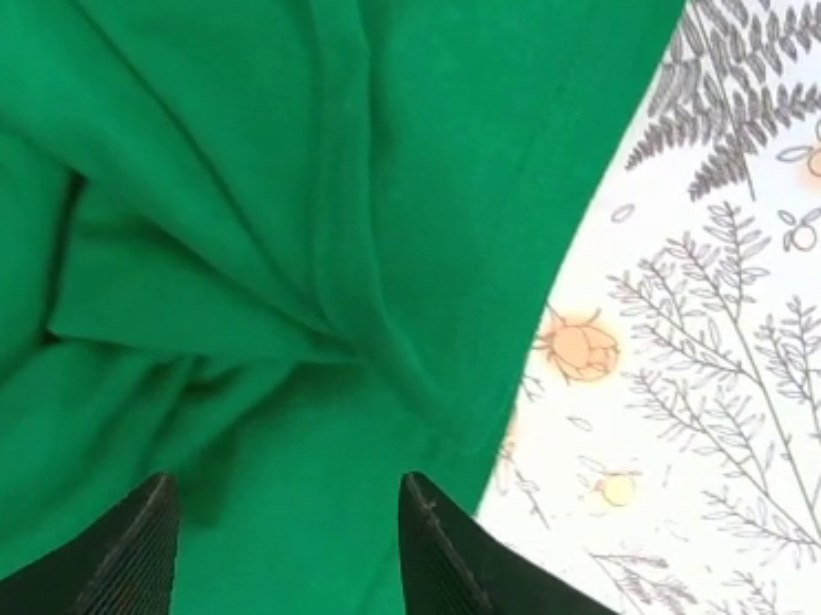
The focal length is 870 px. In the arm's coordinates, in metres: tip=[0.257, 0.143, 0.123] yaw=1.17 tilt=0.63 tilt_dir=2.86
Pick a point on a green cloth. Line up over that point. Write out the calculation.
Green cloth: at (255, 120)
Where the gripper would land: (319, 366)
Gap right in the picture ≈ -0.010 m
Gap up in the picture ≈ 0.063 m
Picture right, in the arm's axes = (cos(yaw), sin(yaw)) = (cos(1.17), sin(1.17)) = (0.390, 0.921)
Picture up, in the arm's axes = (-sin(yaw), cos(yaw)) = (-0.921, 0.390)
Move = gap right * picture right + gap up * picture up = -0.010 * (0.390, 0.921) + 0.063 * (-0.921, 0.390) = (-0.062, 0.015) m
Target = tip + move = (0.257, 0.143) + (-0.062, 0.015) = (0.195, 0.158) m
Length of the move = sqrt((-0.062)^2 + 0.015^2) = 0.064 m
Lined up to begin with (within 0.02 m)? 0.064 >= 0.02, so no
